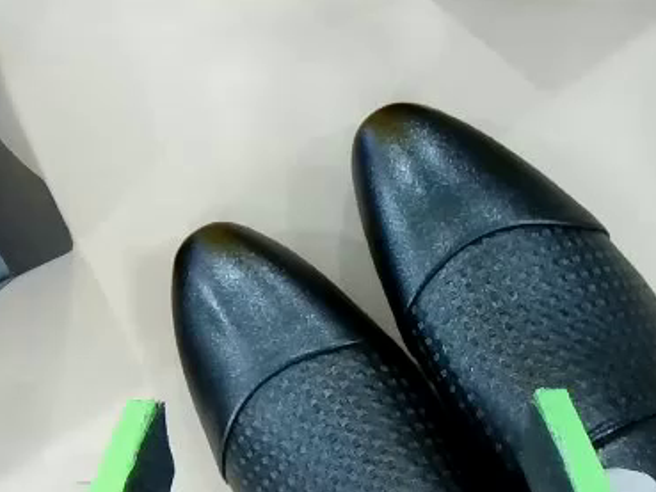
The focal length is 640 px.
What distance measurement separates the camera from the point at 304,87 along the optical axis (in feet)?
0.871

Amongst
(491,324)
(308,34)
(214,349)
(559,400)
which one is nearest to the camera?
(559,400)

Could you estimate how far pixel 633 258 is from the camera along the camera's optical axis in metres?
0.239

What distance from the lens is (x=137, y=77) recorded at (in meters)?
0.277

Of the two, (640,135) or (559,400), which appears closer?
(559,400)

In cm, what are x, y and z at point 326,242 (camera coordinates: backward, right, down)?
(-25.7, -0.1, -0.1)

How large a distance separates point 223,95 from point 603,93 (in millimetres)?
162

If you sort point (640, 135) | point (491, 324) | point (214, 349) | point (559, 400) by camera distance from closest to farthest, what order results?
point (559, 400), point (491, 324), point (214, 349), point (640, 135)

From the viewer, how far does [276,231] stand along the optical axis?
26.0 cm

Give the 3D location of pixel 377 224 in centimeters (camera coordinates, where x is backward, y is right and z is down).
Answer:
(-22.1, 1.7, -0.7)

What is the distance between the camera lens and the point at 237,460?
0.212 metres

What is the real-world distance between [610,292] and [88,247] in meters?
0.212

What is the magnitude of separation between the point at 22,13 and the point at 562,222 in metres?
0.275

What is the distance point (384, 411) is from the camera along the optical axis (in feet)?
0.639

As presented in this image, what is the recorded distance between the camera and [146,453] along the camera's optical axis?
123 mm

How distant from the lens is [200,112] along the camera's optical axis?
27.1cm

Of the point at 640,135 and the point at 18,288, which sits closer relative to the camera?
the point at 640,135

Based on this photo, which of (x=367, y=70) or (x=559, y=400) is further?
(x=367, y=70)

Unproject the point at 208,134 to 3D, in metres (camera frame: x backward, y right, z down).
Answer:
(-0.269, -0.051, -0.048)

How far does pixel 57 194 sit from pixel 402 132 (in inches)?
6.32

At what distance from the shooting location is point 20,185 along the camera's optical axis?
0.844 ft

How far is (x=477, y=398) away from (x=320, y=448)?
50 mm

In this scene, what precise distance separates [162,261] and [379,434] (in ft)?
0.409
